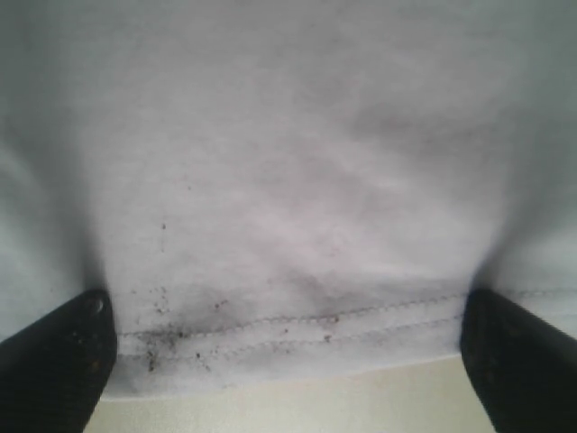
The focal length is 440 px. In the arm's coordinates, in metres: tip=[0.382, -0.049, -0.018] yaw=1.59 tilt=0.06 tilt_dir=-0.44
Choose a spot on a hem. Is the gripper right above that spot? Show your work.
Hem: at (309, 336)
Where the gripper would land: (292, 317)
Offset right in the picture ≈ 0.005 m
Offset up in the picture ≈ -0.006 m
Picture right, in the arm's axes = (cos(yaw), sin(yaw)) = (cos(1.59), sin(1.59)) = (-0.019, 1.000)
Picture up, in the arm's axes = (-sin(yaw), cos(yaw)) = (-1.000, -0.019)
Move = offset right · picture right + offset up · picture up = 0.005 · (-0.019, 1.000) + (-0.006) · (-1.000, -0.019) = (0.006, 0.005) m
Goal = tip + move = (0.382, -0.049) + (0.006, 0.005) = (0.388, -0.044) m
Distance to move = √(0.006² + 0.005²) = 0.008 m
Lined up (within 0.02 m)? 0.008 < 0.02, so yes
